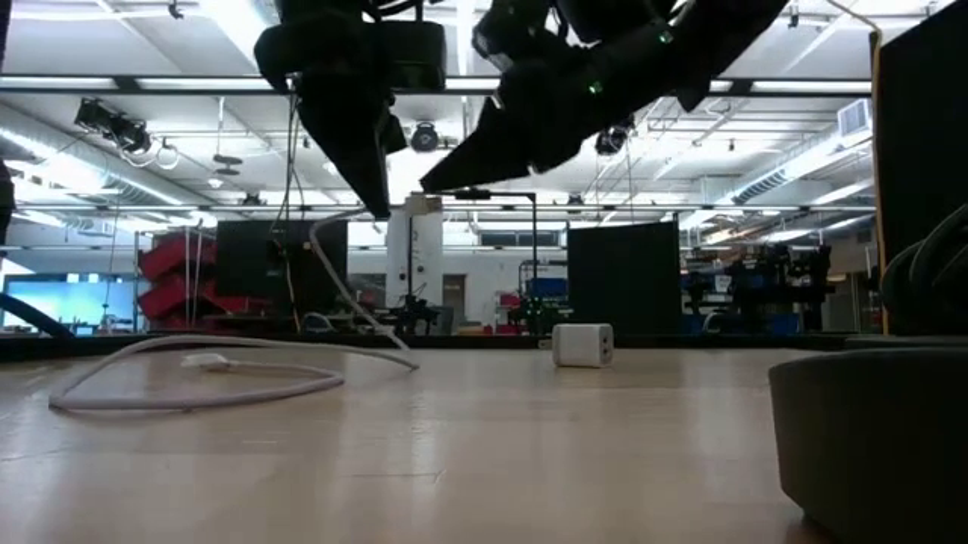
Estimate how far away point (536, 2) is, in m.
0.313
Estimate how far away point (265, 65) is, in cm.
27.4
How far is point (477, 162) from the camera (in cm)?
34.9
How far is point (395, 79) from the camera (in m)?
0.380
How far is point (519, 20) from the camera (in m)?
0.314
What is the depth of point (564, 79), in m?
0.340
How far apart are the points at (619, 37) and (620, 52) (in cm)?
1.5
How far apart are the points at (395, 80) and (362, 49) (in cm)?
10.1
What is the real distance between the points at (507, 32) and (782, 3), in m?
0.195
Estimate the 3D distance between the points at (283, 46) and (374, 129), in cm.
8.3
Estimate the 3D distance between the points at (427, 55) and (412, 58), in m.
0.011
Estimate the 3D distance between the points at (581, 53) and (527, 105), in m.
0.094
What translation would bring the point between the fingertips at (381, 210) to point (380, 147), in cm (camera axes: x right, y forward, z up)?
-0.3, 0.9, 4.9
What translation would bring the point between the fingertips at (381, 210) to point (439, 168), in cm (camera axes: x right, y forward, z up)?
4.3, -1.0, 2.9
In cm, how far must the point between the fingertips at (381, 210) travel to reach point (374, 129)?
5.8
